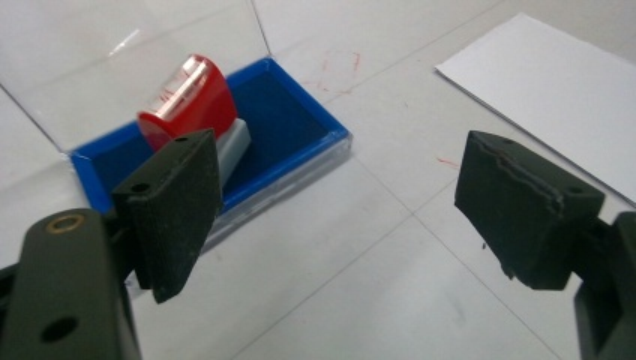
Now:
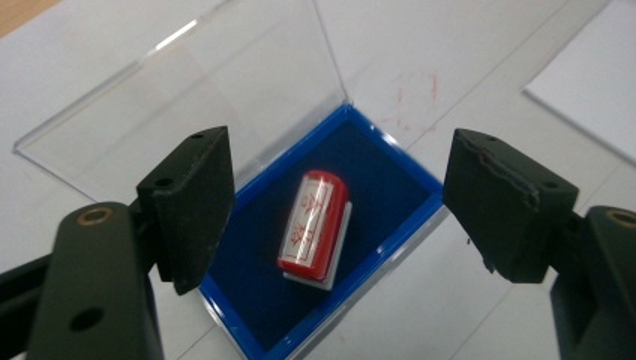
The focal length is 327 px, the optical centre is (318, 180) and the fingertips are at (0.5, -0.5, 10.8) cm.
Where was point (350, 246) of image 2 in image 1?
[243, 166]
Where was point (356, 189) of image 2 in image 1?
[260, 123]
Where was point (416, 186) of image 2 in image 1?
[317, 124]
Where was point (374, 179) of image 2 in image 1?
[279, 116]
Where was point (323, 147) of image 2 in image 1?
[239, 89]
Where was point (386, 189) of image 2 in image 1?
[288, 125]
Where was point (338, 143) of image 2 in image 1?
[254, 87]
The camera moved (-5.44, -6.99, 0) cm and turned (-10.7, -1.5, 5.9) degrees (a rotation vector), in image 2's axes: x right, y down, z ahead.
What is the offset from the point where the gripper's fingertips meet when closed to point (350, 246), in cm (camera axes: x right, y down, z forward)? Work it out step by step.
Match in image 1: (243, 166)
Lens distortion: small
Corrected for the turn = (243, 166) rotated by (10.7, 1.5, -5.9) degrees = (246, 112)
Disparity in y = 112 - 246 = -134 px
Pixels from centre = 112 - 180 = -68 px
Depth = (focal length * move down - pixels from centre * move ahead) / disparity = (327 * (-6.99) - (-68) * 0) / (-134) = (-2285.73 - 0) / (-134) = -2285.73 / (-134) = 17.1 cm
Right of the camera = (x - centre x) * depth / focal length = (350 - 318) * 17.1 / 327 = 1.7 cm
Down from the camera = (y - centre y) * depth / focal length = (246 - 180) * 17.1 / 327 = 3.5 cm
From the fingertips = (right, down, depth) - fingertips = (1.7, 3.5, 17.1) - (0.5, -0.5, 10.8) = (1.2, 4.0, 6.3) cm
If I closed now, would that point be between the fingertips? no
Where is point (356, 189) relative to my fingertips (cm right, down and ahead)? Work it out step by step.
Match in image 1: (260, 123)
Lens distortion: small
Corrected for the turn = (260, 123) rotated by (10.7, 1.5, -5.9) degrees = (257, 64)
Disparity in y = 64 - 189 = -125 px
Pixels from centre = 64 - 180 = -116 px
Depth = (focal length * move down - pixels from centre * move ahead) / disparity = (327 * (-6.99) - (-116) * 0) / (-125) = (-2285.73 - 0) / (-125) = -2285.73 / (-125) = 18.3 cm
Right of the camera = (x - centre x) * depth / focal length = (356 - 318) * 18.3 / 327 = 2.1 cm
Down from the camera = (y - centre y) * depth / focal length = (189 - 180) * 18.3 / 327 = 0.5 cm
From the fingertips = (right, down, depth) - fingertips = (2.1, 0.5, 18.3) - (0.5, -0.5, 10.8) = (1.6, 1.0, 7.5) cm
If I closed now, would that point be between the fingertips? no
